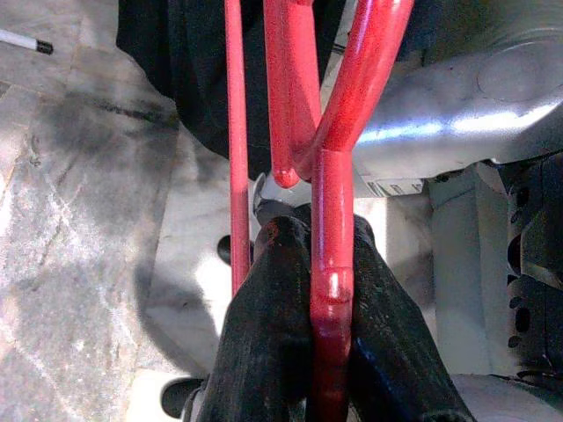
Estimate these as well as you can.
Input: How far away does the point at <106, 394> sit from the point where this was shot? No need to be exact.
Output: The z-distance from the camera to the point at <106, 394> is 611mm.
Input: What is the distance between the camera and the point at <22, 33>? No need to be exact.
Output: The estimated depth of the point at <22, 33> from the camera is 770mm.
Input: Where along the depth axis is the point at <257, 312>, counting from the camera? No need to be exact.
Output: Relative to the camera, the point at <257, 312> sits at a depth of 60mm.
